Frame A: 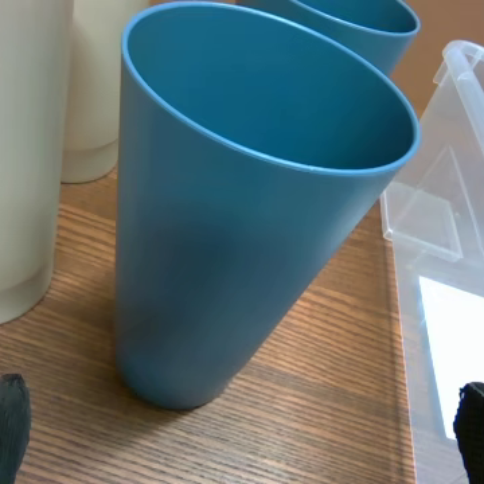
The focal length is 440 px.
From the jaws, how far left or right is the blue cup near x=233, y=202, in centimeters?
Left by 0.3 cm
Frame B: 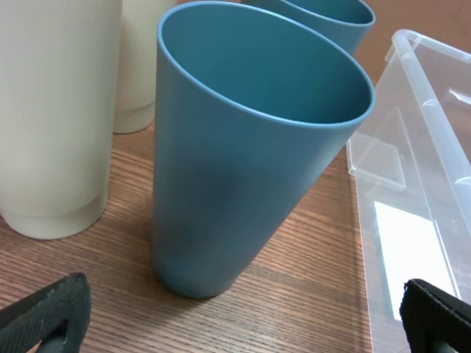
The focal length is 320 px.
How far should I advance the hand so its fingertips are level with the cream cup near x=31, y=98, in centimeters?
6.4 cm
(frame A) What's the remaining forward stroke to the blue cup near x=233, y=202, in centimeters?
3.3 cm
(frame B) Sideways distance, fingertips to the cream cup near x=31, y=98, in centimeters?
Left by 9.2 cm
